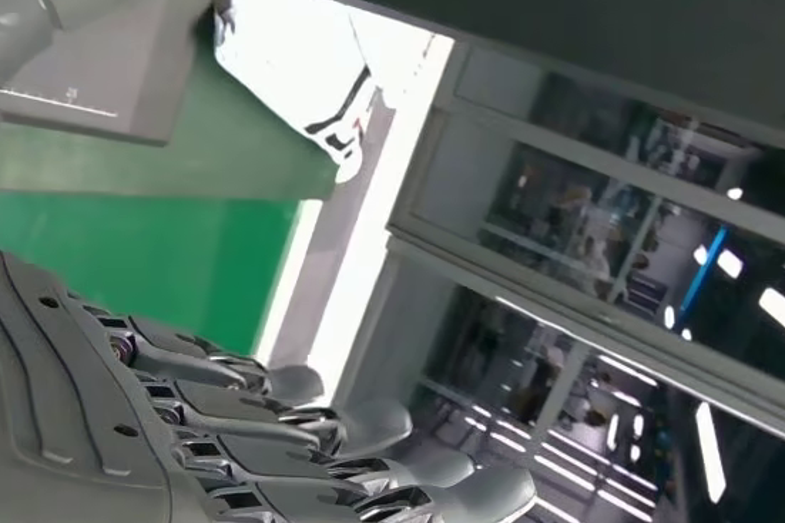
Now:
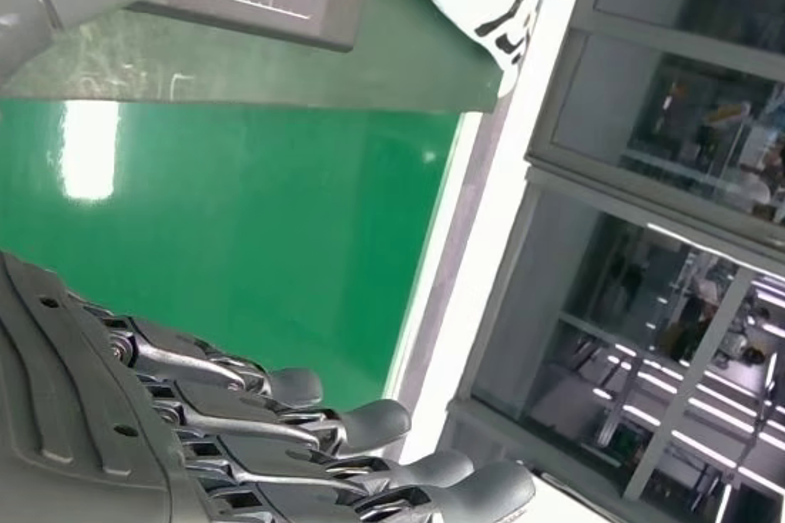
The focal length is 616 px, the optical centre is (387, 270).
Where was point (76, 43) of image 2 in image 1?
out of view
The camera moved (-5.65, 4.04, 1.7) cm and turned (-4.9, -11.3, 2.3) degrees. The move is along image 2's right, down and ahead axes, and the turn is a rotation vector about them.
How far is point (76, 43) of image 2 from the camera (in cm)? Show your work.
Same point in image 1: out of view, so can't triangulate
Depth by eye ~ 35.5 cm
